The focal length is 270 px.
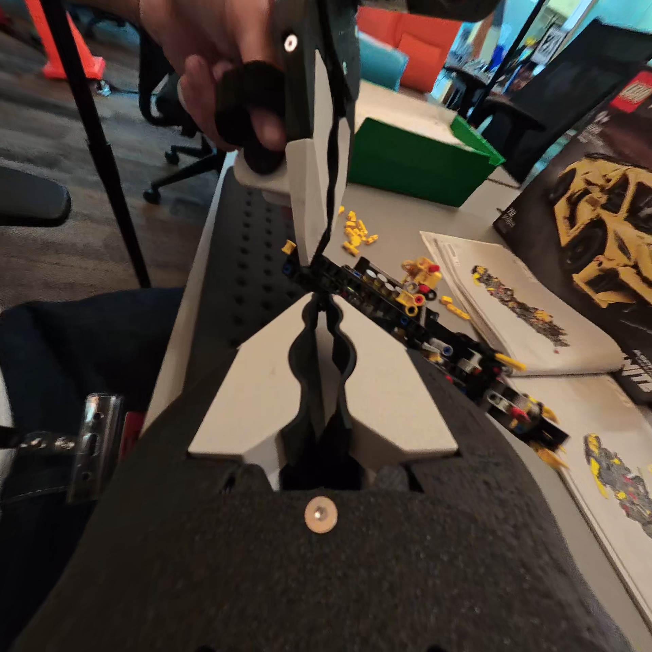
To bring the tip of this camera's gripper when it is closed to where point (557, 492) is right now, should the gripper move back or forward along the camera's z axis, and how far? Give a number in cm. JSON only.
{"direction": "forward", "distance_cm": 9.6}

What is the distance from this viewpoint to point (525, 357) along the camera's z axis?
0.316 m

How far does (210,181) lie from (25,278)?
0.963m

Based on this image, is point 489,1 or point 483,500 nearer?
point 483,500

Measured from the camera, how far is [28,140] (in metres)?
1.304

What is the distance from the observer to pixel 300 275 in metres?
0.174

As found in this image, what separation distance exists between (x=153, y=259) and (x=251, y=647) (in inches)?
51.96

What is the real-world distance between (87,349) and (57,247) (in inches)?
44.31

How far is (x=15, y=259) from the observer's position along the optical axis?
3.098 ft

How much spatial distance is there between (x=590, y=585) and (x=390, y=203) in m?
0.512

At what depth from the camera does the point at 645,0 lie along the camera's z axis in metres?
3.273

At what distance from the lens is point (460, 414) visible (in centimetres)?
7.3

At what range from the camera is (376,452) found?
0.219 feet

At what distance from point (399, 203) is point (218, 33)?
406mm

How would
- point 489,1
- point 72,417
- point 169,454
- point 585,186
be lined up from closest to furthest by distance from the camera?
point 169,454, point 489,1, point 72,417, point 585,186

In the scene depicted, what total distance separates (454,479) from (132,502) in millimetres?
67

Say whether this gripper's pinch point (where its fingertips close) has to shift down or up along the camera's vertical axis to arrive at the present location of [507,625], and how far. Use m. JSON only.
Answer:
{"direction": "down", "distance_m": 0.057}

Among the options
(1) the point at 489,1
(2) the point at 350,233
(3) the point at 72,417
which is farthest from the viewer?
(2) the point at 350,233

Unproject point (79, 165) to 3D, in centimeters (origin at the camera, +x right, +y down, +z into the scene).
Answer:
(-117.6, -76.6, 130.5)

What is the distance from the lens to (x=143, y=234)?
117.3cm

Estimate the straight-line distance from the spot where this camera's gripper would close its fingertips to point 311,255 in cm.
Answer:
3.0

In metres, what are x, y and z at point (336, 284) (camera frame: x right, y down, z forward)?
(0.007, -0.027, 0.175)

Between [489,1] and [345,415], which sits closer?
[345,415]

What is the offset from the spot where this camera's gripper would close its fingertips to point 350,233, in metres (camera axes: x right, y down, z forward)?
(0.035, -0.114, 0.232)

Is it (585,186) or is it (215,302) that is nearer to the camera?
(215,302)

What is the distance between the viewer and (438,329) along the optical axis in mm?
182

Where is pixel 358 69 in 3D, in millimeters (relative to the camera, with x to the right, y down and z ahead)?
(22, -174, 185)
